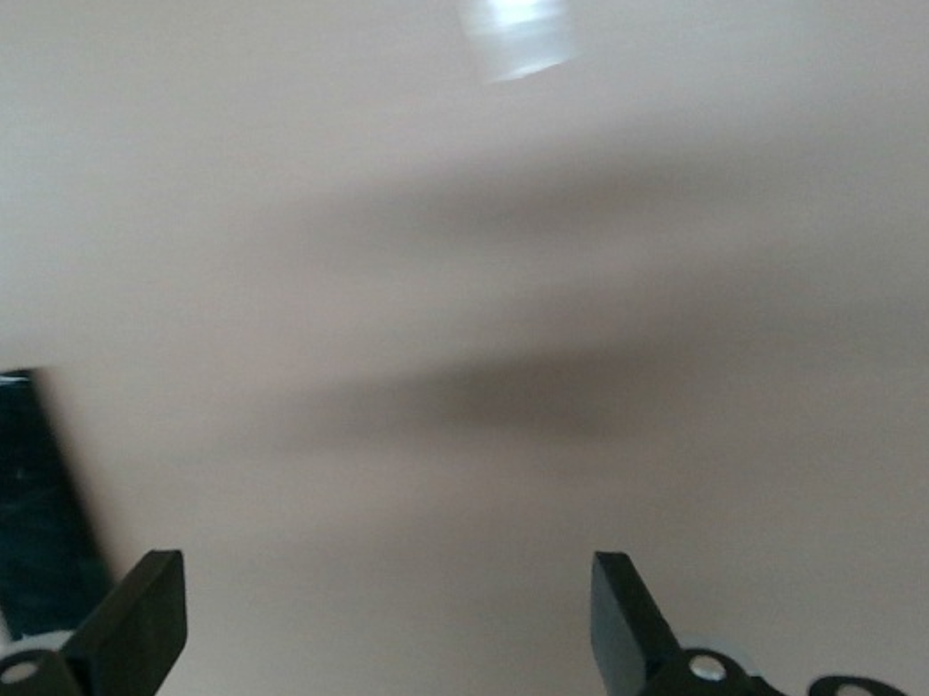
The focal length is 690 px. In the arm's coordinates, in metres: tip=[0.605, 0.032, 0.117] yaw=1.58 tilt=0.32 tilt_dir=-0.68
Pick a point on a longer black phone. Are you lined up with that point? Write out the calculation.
Longer black phone: pixel (15, 497)
Going straight down, the gripper lands at: (471, 358)
Gap right in the image: about -0.228 m
Gap up in the image: about -0.086 m
Image right, in the arm's axes = (cos(yaw), sin(yaw)) = (cos(1.58), sin(1.58)) = (-0.009, 1.000)
Image up, in the arm's axes = (-sin(yaw), cos(yaw)) = (-1.000, -0.009)
Move = gap right * image right + gap up * image up = -0.228 * (-0.009, 1.000) + (-0.086) * (-1.000, -0.009) = (0.088, -0.227) m
Target = tip + move = (0.605, 0.032) + (0.088, -0.227) = (0.693, -0.195) m
Distance to move = sqrt(0.088^2 + (-0.227)^2) = 0.243 m
Lined up (within 0.02 m)? 0.243 >= 0.02, so no
